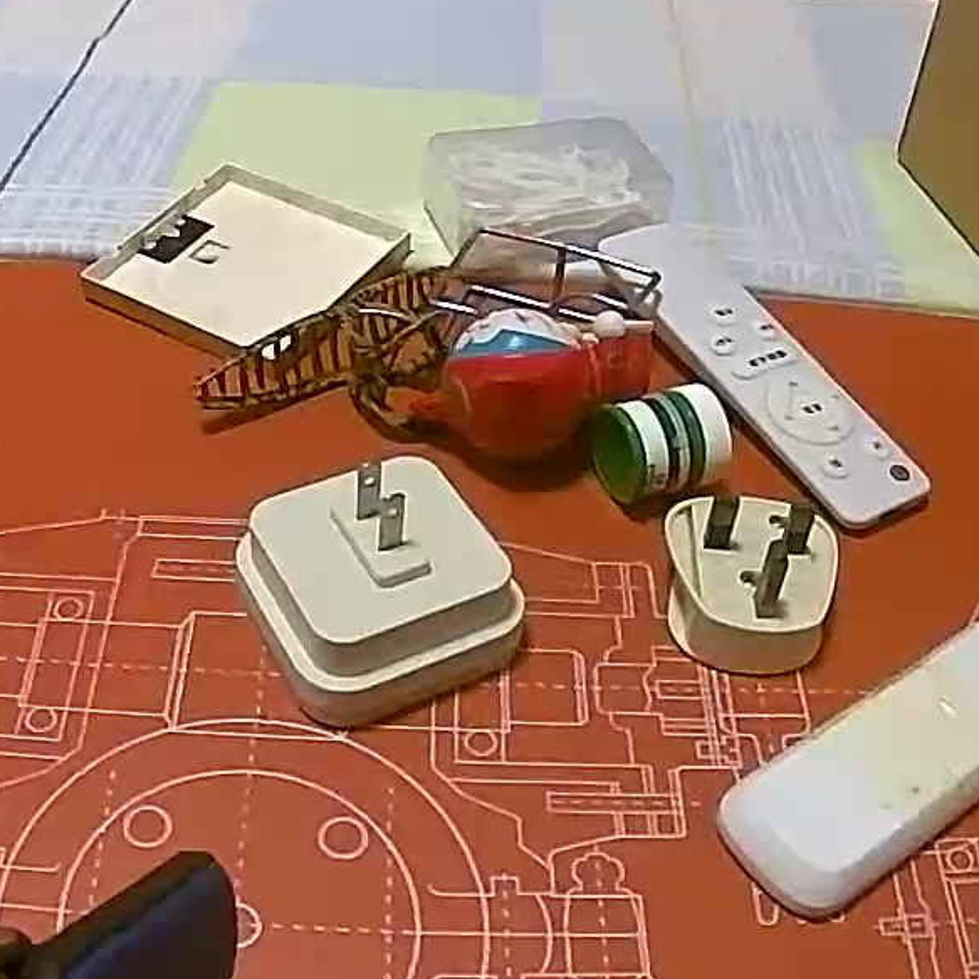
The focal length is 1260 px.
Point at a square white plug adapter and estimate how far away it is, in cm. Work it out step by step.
Position in the image: (383, 600)
Edges: (264, 634), (493, 538)
Size in pixels = √((493 − 264)² + (634 − 538)²) = 248 px
Physical size ≈ 6.4 cm
Depth = focal length × physical size ÷ size in pixels = 1260 × 6.4 ÷ 248 = 32.5 cm
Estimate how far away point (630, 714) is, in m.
0.329
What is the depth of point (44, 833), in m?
0.275
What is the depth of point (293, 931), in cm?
27.1
